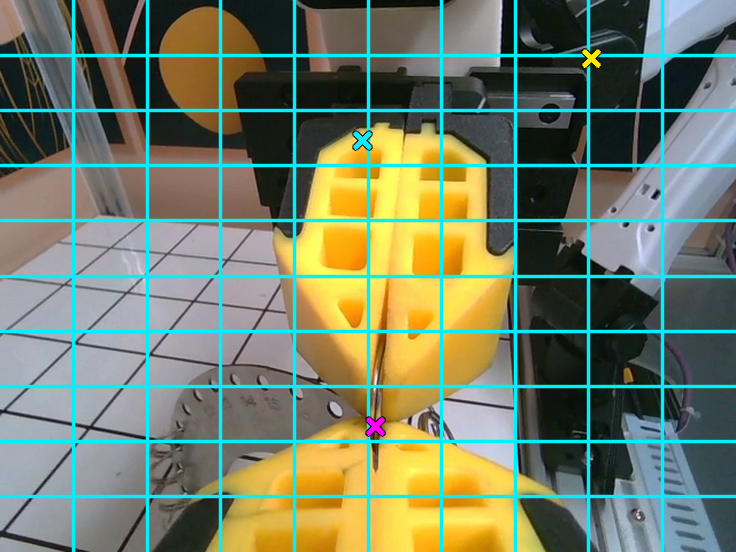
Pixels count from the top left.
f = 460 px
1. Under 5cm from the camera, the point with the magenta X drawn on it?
no
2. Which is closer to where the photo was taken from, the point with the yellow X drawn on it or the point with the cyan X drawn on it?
the point with the cyan X drawn on it
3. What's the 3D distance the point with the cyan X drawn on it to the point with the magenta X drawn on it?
6.5cm
